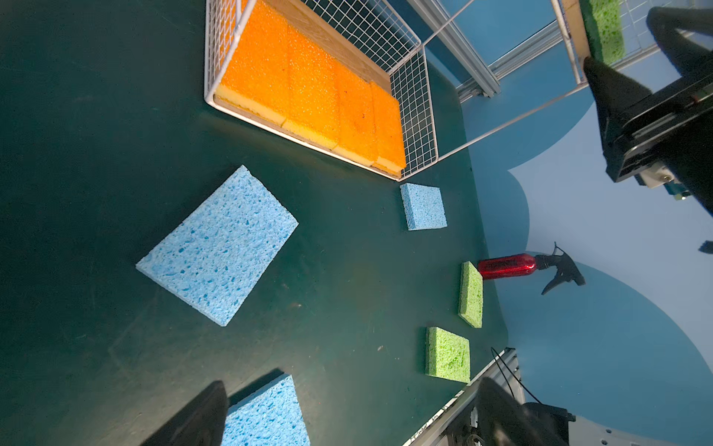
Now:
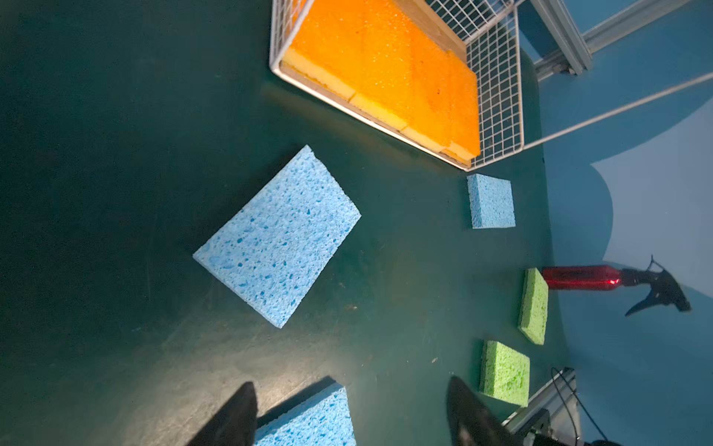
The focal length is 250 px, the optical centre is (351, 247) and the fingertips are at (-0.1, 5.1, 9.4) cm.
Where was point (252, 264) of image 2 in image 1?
[194, 270]
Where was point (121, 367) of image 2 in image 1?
[67, 372]
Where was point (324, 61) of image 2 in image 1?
[253, 95]
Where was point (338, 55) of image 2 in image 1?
[266, 89]
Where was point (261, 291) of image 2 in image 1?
[204, 293]
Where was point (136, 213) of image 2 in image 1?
[78, 231]
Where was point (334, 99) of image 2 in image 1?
[267, 125]
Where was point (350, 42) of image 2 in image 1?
[277, 78]
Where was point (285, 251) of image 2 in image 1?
[226, 257]
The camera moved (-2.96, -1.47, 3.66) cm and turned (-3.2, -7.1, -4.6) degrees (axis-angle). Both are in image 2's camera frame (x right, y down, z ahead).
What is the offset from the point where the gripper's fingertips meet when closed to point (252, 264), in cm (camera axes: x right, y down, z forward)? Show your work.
In image 1: (194, 270)
Lens distortion: small
Without the rotation = (194, 270) rotated by (3.2, 7.1, 4.6) degrees = (234, 244)
Parallax in y = 244 - 264 = -20 px
Pixels from centre = 244 - 247 = -3 px
Depth = (focal length × move down - pixels from centre × move ahead) / parallax = (250 × (-1.47) - (-3) × 3.66) / (-20) = (-367.5 - (-10.98)) / (-20) = -356.52 / (-20) = 17.8 cm
Right of the camera = (x - centre x) × depth / focal length = (252 - 351) × 17.8 / 250 = -7.0 cm
Down from the camera = (y - centre y) × depth / focal length = (264 - 247) × 17.8 / 250 = 1.2 cm
From the fingertips = (right, down, depth) - fingertips = (-7.0, 1.2, 17.8) - (-0.1, 5.1, 9.4) = (-6.9, -3.9, 8.4) cm
Is that point where the fingertips would close? no
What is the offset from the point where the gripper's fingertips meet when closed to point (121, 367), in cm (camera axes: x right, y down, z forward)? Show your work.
In image 1: (67, 372)
Lens distortion: small
Without the rotation = (67, 372) rotated by (3.2, 7.1, 4.6) degrees = (127, 323)
Parallax in y = 323 - 367 = -44 px
Pixels from centre = 323 - 247 = 76 px
Depth = (focal length × move down - pixels from centre × move ahead) / parallax = (250 × (-1.47) - 76 × 3.66) / (-44) = (-367.5 - 278.16) / (-44) = -645.66 / (-44) = 14.7 cm
Right of the camera ≈ -13.5 cm
Down from the camera ≈ 6.5 cm
From the fingertips = (right, down, depth) - fingertips = (-13.5, 6.5, 14.7) - (-0.1, 5.1, 9.4) = (-13.4, 1.4, 5.3) cm
Is that point where the fingertips would close? no
